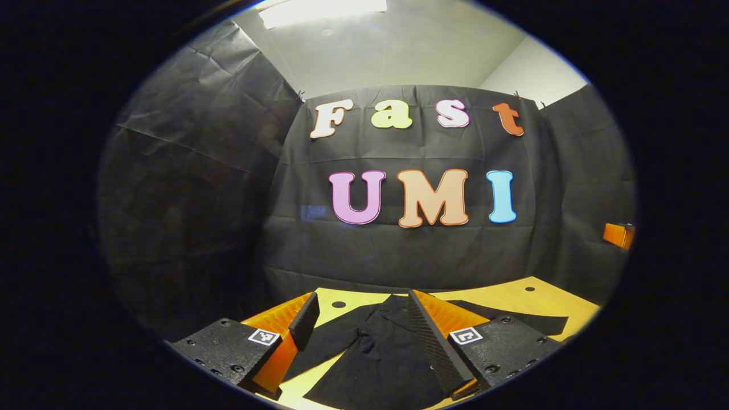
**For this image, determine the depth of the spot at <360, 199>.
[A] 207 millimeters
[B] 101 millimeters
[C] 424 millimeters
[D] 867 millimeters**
[D]

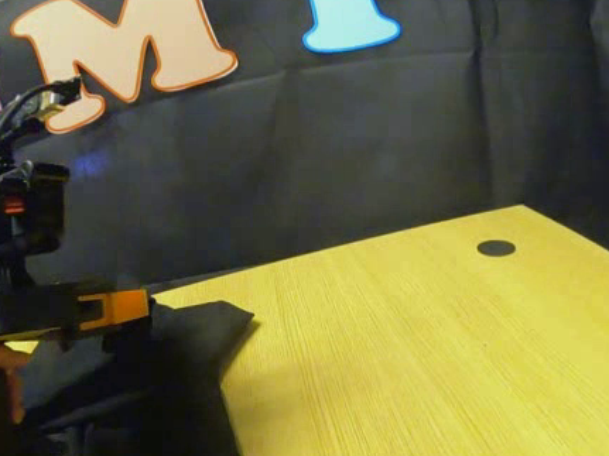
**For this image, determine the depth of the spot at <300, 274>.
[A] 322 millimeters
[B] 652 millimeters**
[B]

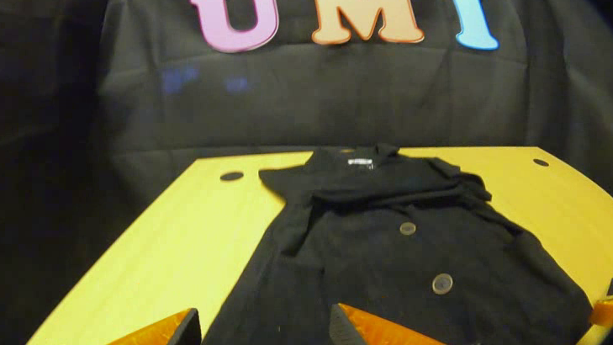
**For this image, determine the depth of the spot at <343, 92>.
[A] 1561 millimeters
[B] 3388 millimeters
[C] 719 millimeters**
[C]

